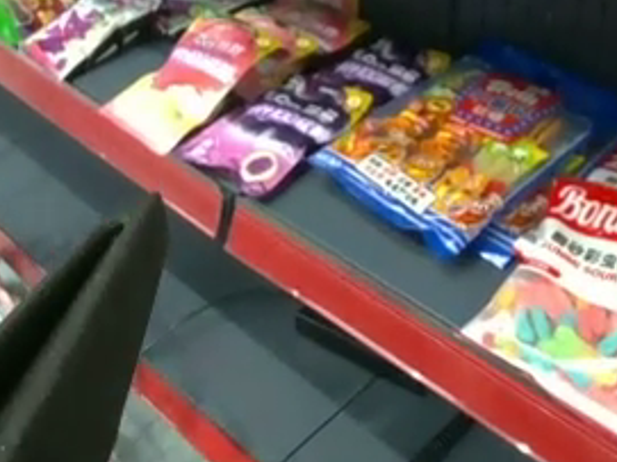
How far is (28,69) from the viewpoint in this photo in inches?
32.16

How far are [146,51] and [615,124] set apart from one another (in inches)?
19.18

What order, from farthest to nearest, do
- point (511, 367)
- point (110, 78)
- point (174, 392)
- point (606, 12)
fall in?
point (174, 392)
point (110, 78)
point (606, 12)
point (511, 367)

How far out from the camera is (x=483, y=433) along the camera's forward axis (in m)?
0.849

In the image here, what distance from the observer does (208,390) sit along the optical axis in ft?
3.153

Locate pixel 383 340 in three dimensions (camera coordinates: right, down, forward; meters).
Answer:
(0.055, 0.078, 0.530)

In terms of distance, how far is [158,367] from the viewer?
999 mm

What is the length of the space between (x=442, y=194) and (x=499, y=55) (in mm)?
201

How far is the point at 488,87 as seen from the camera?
0.638 m

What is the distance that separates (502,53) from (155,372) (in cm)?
60.4

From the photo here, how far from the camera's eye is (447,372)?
49.3 cm

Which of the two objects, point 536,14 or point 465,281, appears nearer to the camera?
point 465,281

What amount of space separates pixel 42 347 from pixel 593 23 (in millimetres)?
611

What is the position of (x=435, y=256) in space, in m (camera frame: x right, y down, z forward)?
(0.095, 0.018, 0.540)

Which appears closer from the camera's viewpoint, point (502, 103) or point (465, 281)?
point (465, 281)

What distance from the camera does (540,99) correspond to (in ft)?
2.036

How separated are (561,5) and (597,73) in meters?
0.067

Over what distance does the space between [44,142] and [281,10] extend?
2.313 feet

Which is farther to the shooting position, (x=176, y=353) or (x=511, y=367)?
(x=176, y=353)

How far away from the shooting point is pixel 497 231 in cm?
53.4

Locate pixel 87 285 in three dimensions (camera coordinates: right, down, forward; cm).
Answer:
(-2.9, 0.7, 10.5)

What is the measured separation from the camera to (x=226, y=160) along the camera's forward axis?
0.636m

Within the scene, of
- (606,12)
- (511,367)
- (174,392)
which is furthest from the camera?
(174,392)
